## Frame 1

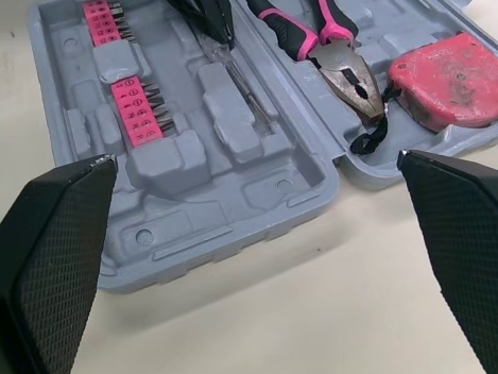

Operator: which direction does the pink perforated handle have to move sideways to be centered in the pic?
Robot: right
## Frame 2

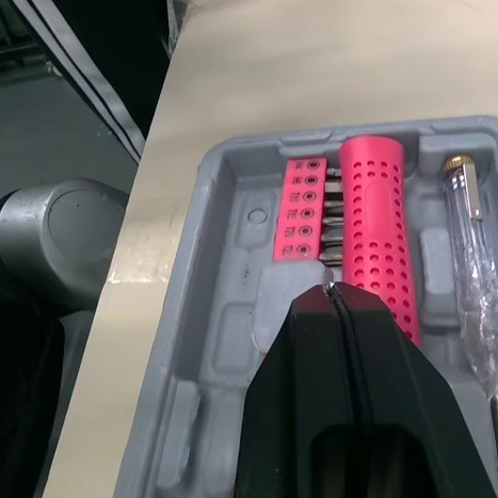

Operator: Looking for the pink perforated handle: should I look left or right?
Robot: right
